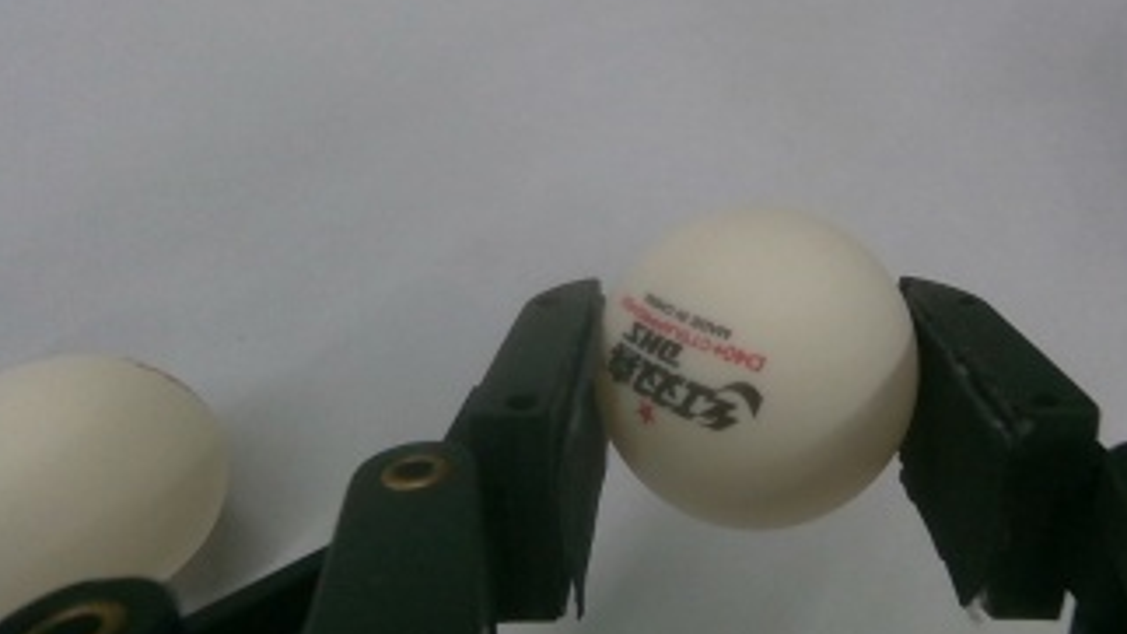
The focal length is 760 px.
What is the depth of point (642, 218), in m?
0.197
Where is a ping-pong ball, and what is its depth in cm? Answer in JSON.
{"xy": [761, 345], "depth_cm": 6.8}
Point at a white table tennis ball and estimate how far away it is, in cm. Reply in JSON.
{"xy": [78, 460], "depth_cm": 10.6}
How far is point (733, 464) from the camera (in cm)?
7.1
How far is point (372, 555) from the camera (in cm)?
5.7
